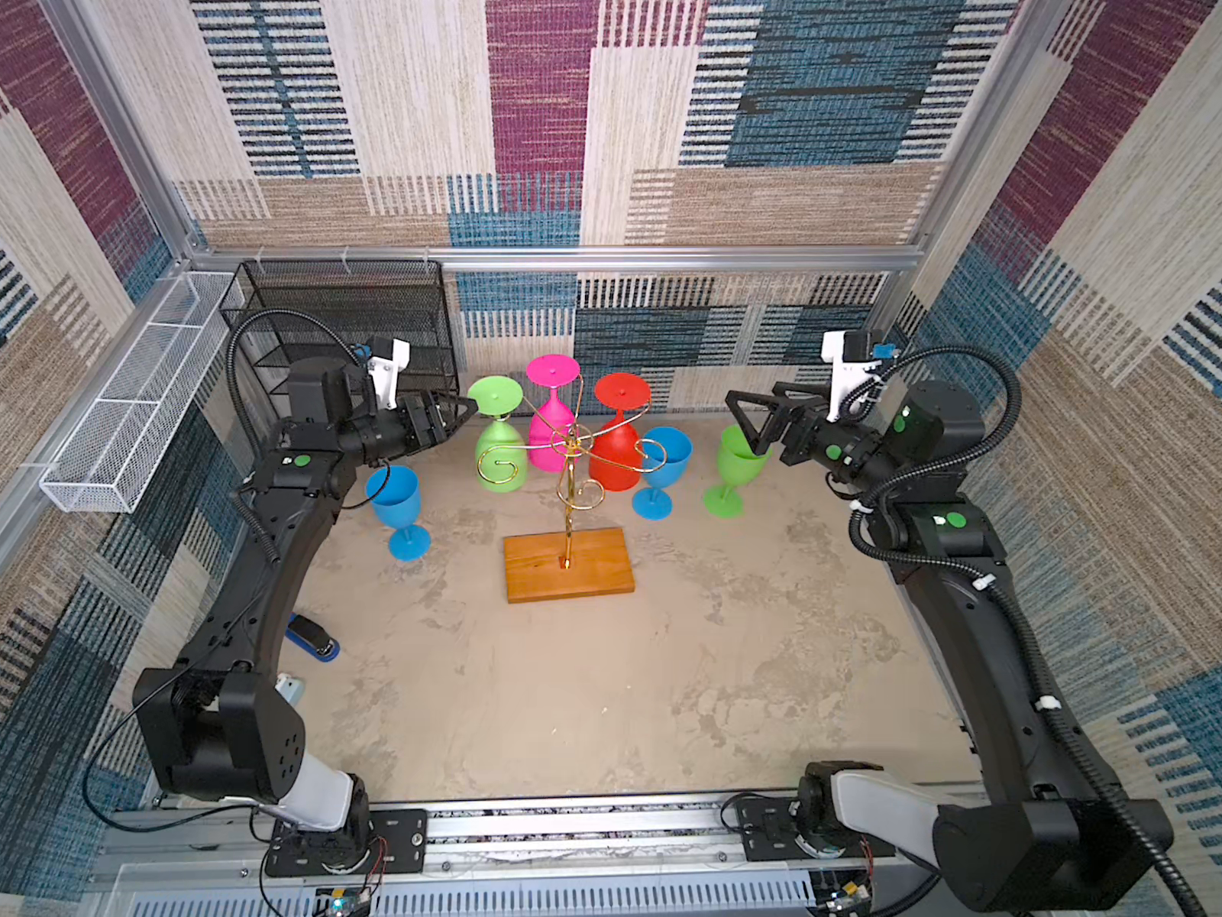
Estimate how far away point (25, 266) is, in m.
0.65
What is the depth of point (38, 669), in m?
0.67
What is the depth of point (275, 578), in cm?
48.7
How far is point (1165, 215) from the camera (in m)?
0.59
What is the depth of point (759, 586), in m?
0.97
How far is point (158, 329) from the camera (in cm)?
84.1
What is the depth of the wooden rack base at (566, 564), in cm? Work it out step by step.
Edge pixels: (503, 570), (630, 558)
Actual size ≈ 22.0 cm
Size in the image = √((630 − 503)² + (570 − 558)²) = 128 px
Focal length ≈ 580 px
Distance from the camera = focal length × actual size ÷ size in the image = 580 × 22.0 ÷ 128 = 99.7 cm
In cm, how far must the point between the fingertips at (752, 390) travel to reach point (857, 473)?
15.2
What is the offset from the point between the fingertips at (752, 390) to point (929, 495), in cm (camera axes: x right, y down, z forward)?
10.6, 11.8, -15.1
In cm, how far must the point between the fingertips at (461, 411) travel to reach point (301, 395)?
22.6
